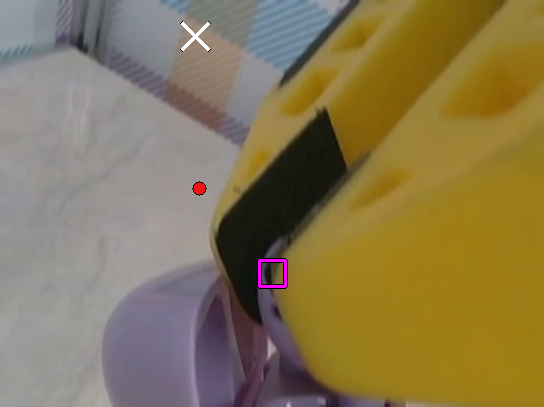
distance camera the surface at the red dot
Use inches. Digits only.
25.1
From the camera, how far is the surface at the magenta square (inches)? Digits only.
2.5
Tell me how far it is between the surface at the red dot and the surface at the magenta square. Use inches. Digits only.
22.8
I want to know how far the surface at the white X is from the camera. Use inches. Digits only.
31.0
